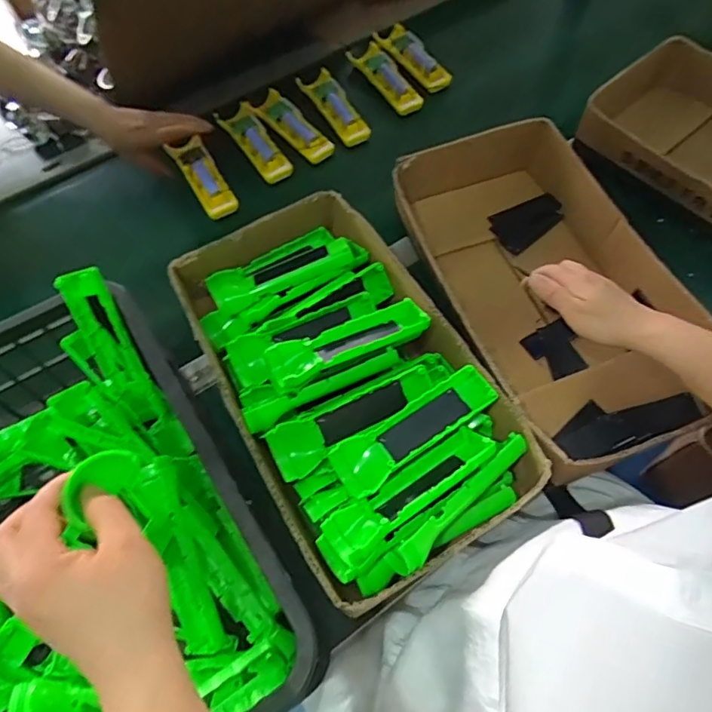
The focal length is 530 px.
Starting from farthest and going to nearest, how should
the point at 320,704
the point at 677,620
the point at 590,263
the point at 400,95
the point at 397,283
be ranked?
1. the point at 400,95
2. the point at 590,263
3. the point at 397,283
4. the point at 320,704
5. the point at 677,620

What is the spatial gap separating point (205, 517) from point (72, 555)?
203 millimetres

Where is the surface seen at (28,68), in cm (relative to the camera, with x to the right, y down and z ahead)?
(-44.0, -38.7, 71.7)

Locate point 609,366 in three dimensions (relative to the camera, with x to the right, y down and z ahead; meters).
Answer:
(0.278, 0.011, 0.587)

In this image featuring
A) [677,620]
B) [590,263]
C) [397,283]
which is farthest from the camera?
[590,263]

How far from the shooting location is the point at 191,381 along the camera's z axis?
612 millimetres

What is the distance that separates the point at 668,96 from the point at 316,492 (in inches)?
31.88

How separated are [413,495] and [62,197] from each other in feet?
2.35

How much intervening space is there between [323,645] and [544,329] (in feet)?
1.33

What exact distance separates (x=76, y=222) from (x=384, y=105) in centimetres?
52.6

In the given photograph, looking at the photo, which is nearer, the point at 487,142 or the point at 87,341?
the point at 87,341

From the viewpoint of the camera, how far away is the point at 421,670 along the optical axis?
449 mm

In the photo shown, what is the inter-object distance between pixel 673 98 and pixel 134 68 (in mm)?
866

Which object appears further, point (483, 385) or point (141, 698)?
point (483, 385)

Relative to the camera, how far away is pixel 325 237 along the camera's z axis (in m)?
0.68

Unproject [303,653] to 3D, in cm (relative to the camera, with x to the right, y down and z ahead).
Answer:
(-3.5, 20.0, 36.0)

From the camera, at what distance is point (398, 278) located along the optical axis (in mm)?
598

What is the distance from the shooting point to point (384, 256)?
24.01 inches

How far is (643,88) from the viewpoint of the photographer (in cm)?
81.1

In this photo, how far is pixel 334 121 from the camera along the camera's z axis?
2.708 ft

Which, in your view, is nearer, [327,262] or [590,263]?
[327,262]

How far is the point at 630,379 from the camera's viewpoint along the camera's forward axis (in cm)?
58.3

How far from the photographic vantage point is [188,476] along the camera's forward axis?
1.667 ft
